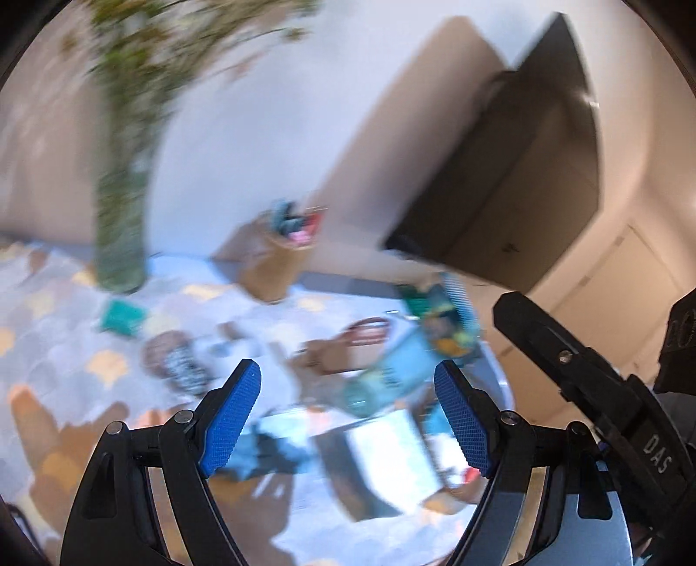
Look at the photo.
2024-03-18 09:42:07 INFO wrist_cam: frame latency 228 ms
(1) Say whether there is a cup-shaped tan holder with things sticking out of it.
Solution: Yes
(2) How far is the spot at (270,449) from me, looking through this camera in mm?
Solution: Roughly 241 millimeters
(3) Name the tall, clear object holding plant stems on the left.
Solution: A glass vase
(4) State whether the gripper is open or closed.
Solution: Open
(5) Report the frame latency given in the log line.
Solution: The frame latency is 228 ms.
